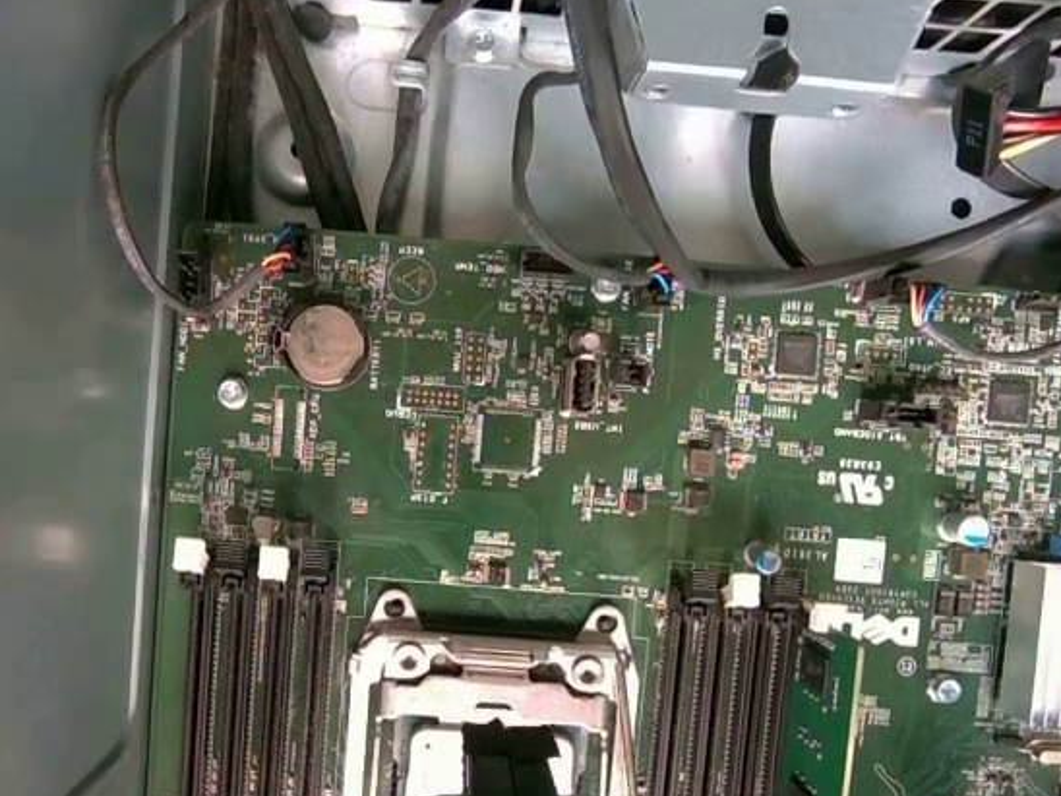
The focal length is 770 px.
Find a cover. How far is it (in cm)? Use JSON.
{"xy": [488, 665], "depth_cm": 19.8}
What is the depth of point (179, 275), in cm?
19.2
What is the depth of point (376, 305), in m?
0.200
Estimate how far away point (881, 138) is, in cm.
21.4
